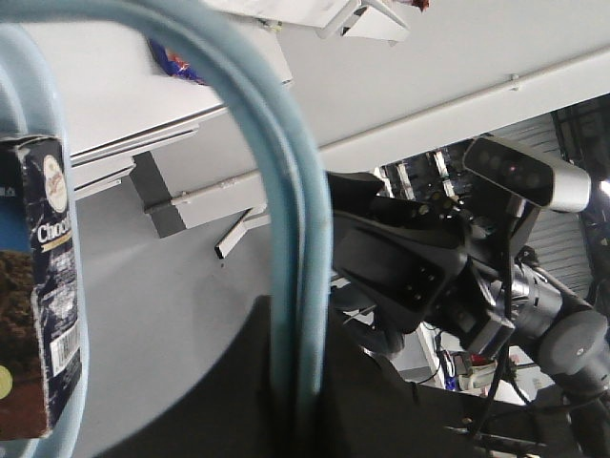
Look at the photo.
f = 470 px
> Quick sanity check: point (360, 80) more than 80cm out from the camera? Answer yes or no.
Yes
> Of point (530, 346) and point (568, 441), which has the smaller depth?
point (530, 346)
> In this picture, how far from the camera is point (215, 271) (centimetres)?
192.3
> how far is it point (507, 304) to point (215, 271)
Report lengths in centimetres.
172.9
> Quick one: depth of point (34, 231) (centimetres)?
18.5
